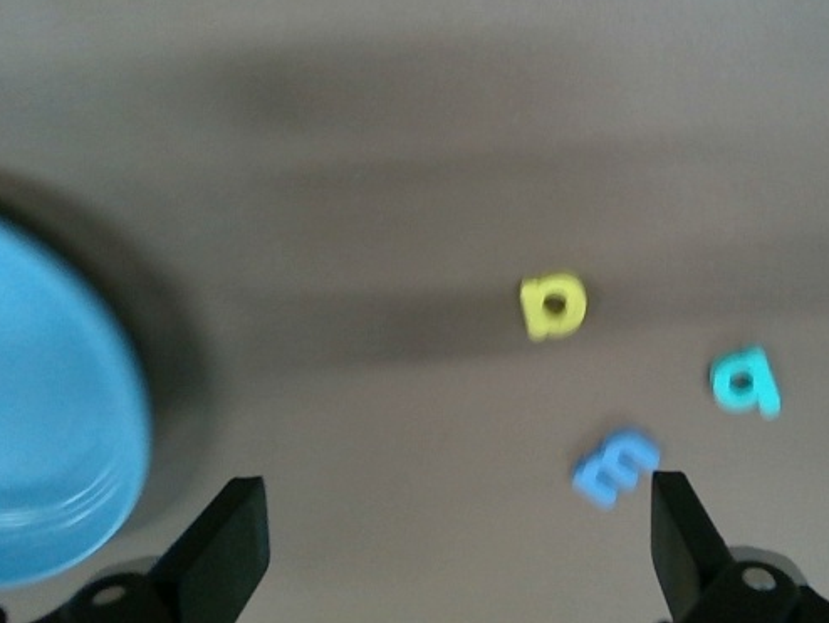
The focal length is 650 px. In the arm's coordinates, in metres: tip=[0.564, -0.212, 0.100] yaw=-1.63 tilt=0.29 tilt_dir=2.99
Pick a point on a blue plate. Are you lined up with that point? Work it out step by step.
Blue plate: at (56, 425)
Going straight down, the gripper lands at: (485, 291)
Gap right in the image ≈ -0.196 m
Gap up in the image ≈ -0.063 m
Image right, in the arm's axes = (cos(yaw), sin(yaw)) = (cos(-1.63), sin(-1.63)) = (-0.059, -0.998)
Image up, in the arm's axes = (-sin(yaw), cos(yaw)) = (0.998, -0.059)
Move = gap right * image right + gap up * image up = -0.196 * (-0.059, -0.998) + (-0.063) * (0.998, -0.059) = (-0.051, 0.199) m
Goal = tip + move = (0.564, -0.212) + (-0.051, 0.199) = (0.513, -0.013) m
Distance to move = sqrt((-0.051)^2 + 0.199^2) = 0.205 m
Lined up (within 0.02 m)? 0.205 >= 0.02, so no
